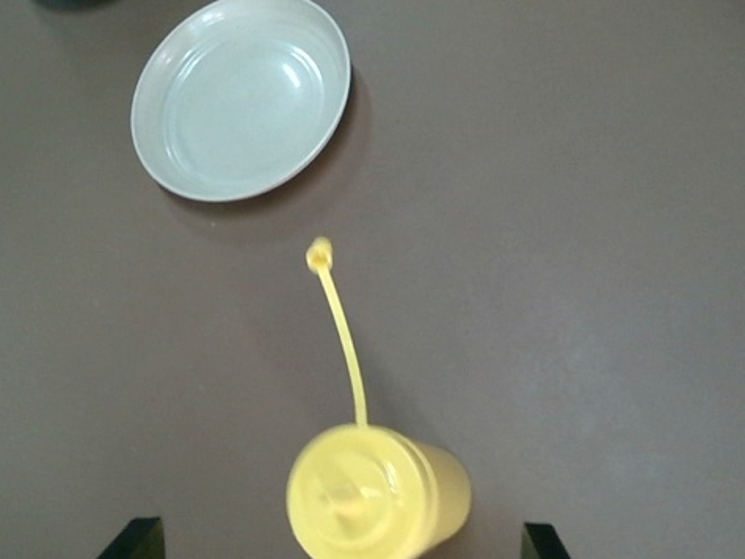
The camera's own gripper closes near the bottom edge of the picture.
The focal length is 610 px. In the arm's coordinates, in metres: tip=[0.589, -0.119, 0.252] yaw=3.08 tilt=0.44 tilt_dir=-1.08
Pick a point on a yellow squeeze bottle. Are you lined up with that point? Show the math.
Yellow squeeze bottle: at (375, 496)
Spot straight below the gripper: (410, 515)
Error right in the image ≈ -0.013 m
Error up in the image ≈ 0.008 m
Image right, in the arm's axes = (cos(yaw), sin(yaw)) = (cos(3.08), sin(3.08)) = (-0.998, 0.062)
Image up, in the arm's axes = (-sin(yaw), cos(yaw)) = (-0.062, -0.998)
Move = error right × image right + error up × image up = -0.013 × (-0.998, 0.062) + 0.008 × (-0.062, -0.998) = (0.012, -0.009) m
Target = tip + move = (0.589, -0.119) + (0.012, -0.009) = (0.601, -0.128) m
Distance to move = √(0.012² + (-0.009)²) = 0.015 m
Lined up (within 0.02 m)? 0.015 < 0.02, so yes
